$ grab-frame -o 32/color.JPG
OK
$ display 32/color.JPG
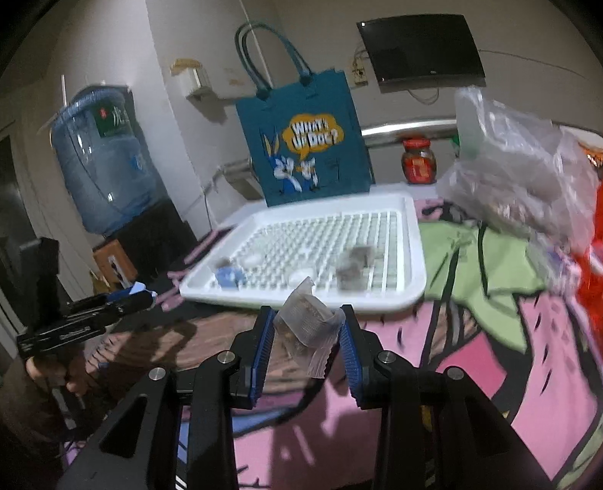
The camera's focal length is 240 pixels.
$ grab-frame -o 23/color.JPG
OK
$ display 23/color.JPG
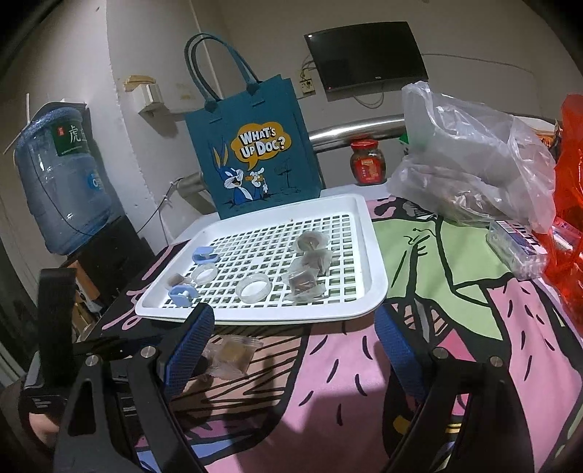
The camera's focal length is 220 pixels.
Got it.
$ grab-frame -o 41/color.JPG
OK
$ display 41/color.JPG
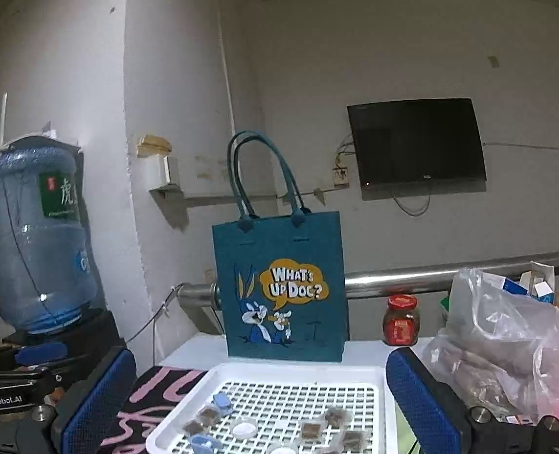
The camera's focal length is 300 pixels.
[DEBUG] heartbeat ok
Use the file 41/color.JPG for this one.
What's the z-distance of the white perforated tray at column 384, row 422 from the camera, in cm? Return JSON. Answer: {"answer_cm": 31.3}
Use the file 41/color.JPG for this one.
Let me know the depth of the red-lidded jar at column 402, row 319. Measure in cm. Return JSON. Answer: {"answer_cm": 56.1}
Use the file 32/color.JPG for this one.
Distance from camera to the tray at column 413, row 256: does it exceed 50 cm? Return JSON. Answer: {"answer": false}
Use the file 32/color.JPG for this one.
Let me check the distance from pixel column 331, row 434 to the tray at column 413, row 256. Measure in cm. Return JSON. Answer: {"answer_cm": 18.1}
